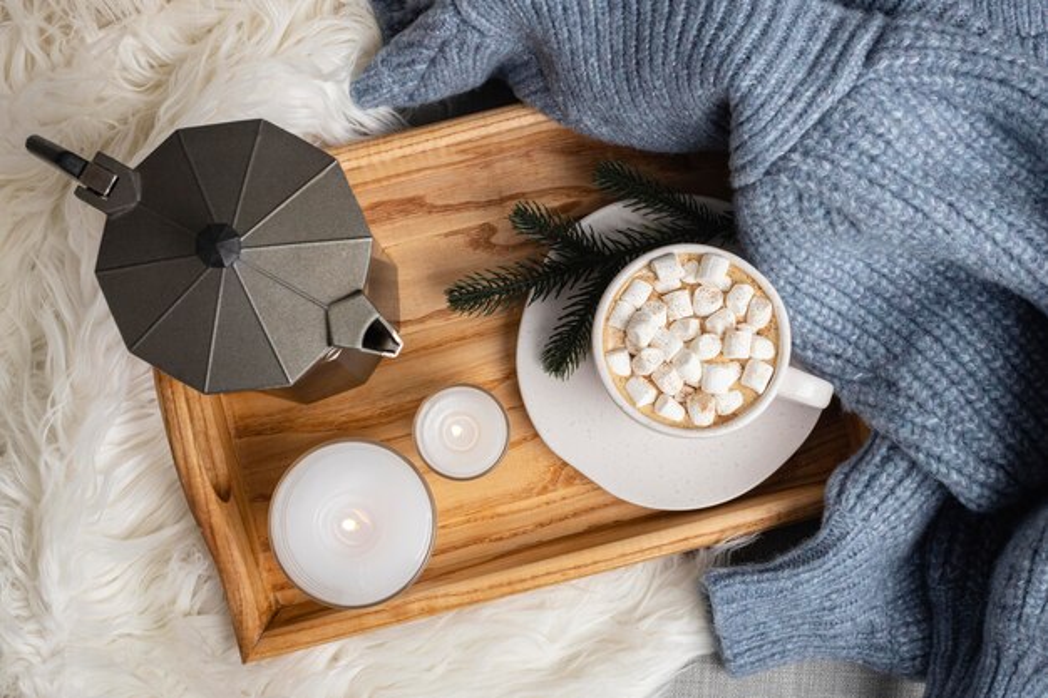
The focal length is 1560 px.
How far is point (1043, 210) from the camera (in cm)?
73.7
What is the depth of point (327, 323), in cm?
69.1
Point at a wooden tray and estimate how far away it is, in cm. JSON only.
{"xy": [442, 349], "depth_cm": 80.4}
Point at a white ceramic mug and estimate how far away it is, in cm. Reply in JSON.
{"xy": [779, 382], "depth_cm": 74.2}
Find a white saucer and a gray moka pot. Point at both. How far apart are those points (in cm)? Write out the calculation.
White saucer: pixel (635, 444), depth ≈ 79.2 cm
Gray moka pot: pixel (240, 260), depth ≈ 67.5 cm
Offset across the image ≈ 19.9 cm
Depth offset = 79.2 - 67.5 = 11.7 cm
Total distance = √(offset across the image² + depth offset²) = √(19.9² + 11.7²) = 23.1 cm
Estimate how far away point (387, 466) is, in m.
0.775
